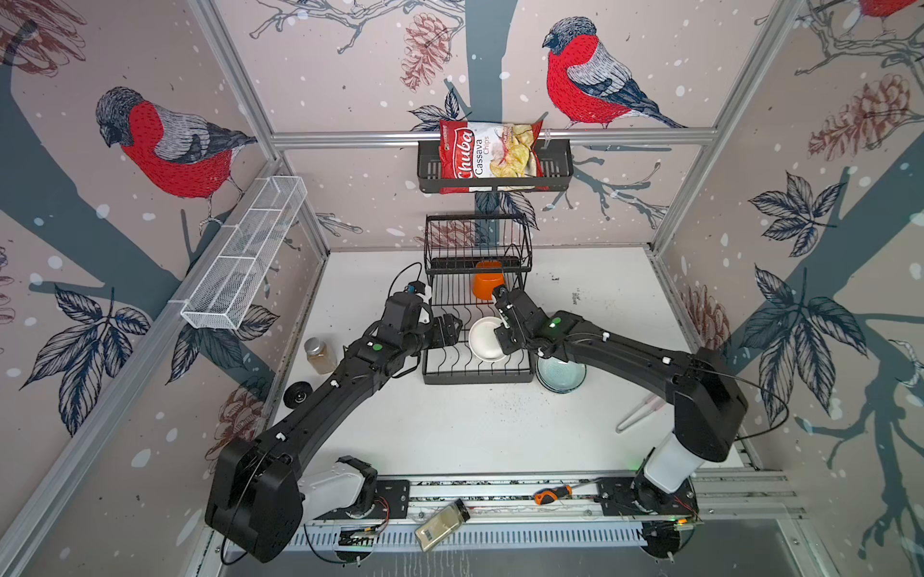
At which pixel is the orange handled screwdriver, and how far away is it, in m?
(548, 495), 0.735 m
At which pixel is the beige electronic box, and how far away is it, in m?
(431, 532), 0.676 m
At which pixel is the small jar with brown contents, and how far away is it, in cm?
(320, 356), 87.8 cm
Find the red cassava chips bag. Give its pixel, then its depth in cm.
(475, 157), 88.5 cm
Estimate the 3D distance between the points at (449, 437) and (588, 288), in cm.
61.6
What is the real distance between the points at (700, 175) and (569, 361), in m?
0.776
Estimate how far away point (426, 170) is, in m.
0.953
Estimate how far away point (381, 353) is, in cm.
58.0
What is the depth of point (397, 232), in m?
1.227
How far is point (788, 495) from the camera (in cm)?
76.3
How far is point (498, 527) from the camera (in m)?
0.721
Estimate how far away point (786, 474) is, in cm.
77.8
